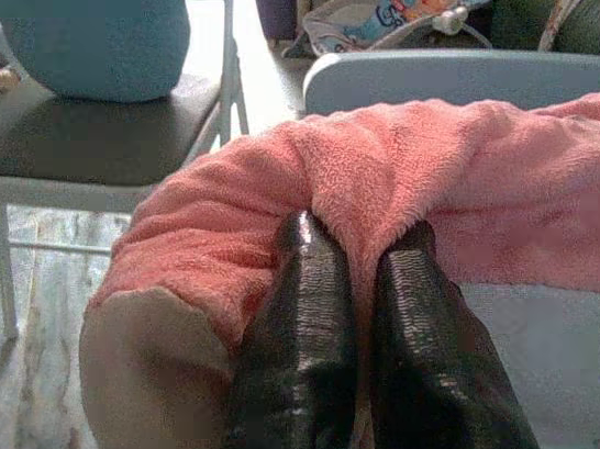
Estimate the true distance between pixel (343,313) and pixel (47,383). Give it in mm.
Estimated: 928 millimeters.
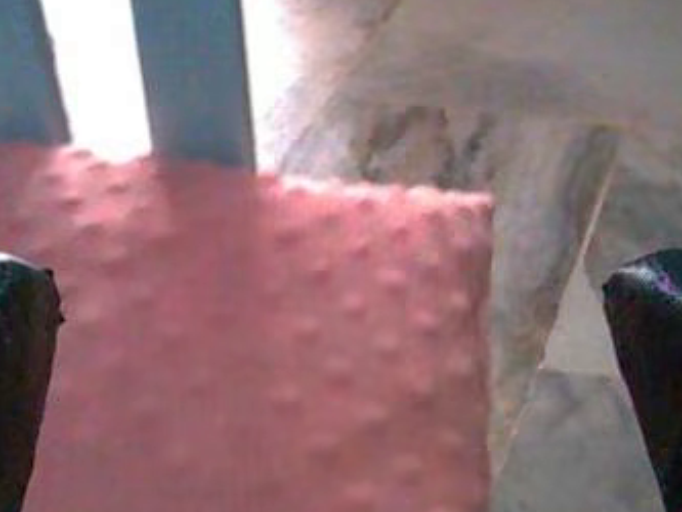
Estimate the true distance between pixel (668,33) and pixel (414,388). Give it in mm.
Estimated: 783 millimeters.
